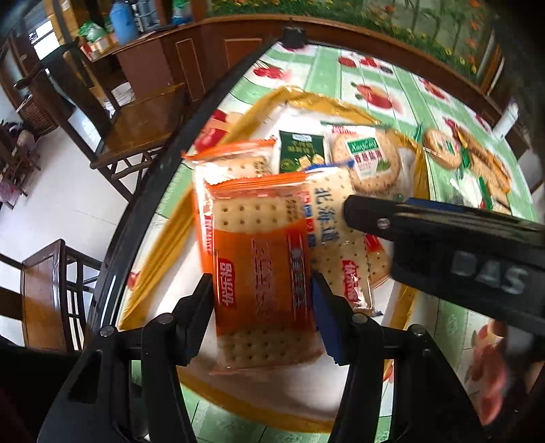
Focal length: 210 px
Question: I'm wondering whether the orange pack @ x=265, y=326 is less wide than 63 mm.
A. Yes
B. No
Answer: A

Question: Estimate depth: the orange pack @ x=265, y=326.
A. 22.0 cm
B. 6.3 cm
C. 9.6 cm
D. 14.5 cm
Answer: C

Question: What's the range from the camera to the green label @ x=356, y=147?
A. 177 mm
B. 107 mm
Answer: A

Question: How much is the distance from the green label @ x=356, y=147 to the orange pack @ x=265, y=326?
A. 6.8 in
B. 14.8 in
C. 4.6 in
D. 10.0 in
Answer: A

